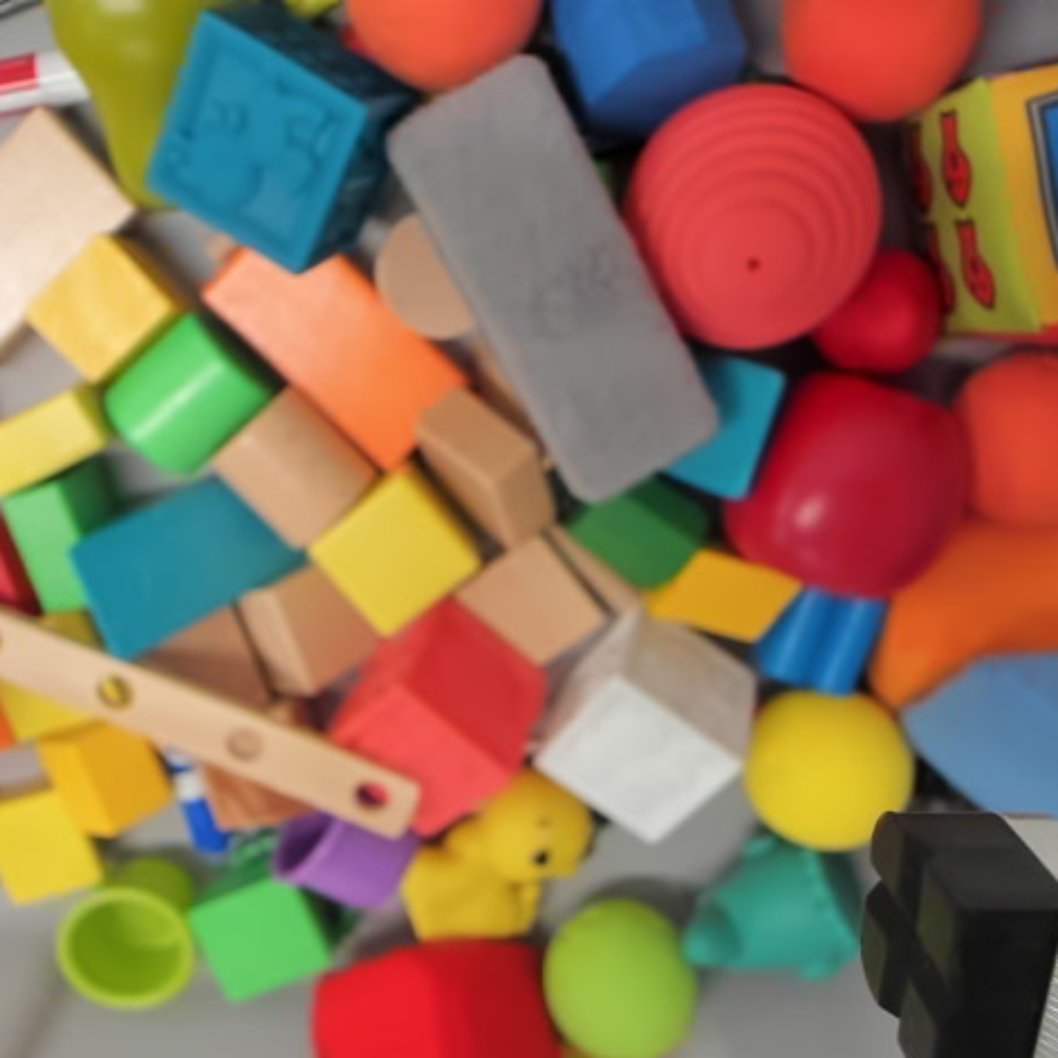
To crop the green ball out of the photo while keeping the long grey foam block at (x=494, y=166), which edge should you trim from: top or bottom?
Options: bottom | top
bottom
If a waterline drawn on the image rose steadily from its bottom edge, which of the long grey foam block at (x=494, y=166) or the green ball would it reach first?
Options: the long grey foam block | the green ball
the green ball
